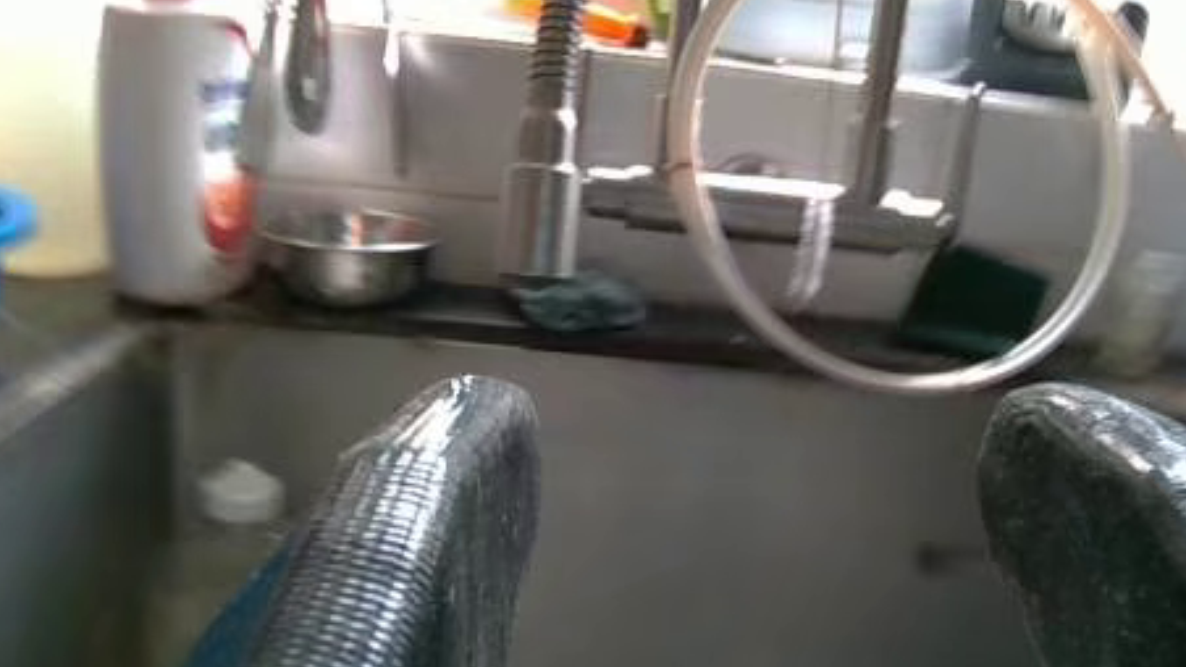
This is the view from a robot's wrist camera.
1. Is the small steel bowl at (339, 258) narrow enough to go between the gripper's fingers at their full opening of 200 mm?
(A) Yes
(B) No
A
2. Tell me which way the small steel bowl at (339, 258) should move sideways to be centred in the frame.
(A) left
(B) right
B
